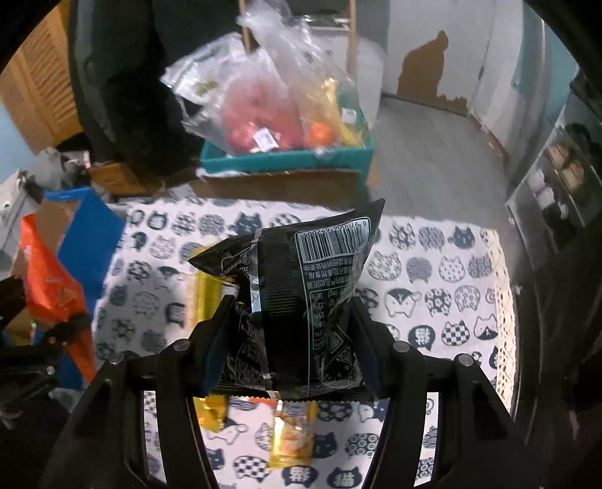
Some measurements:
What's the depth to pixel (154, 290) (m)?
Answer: 0.276 meters.
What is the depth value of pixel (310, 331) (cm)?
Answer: 7.7 centimeters.
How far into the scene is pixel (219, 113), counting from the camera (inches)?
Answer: 13.4 inches.
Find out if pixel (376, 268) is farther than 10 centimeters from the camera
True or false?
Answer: True.
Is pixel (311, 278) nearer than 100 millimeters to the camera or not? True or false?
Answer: True.
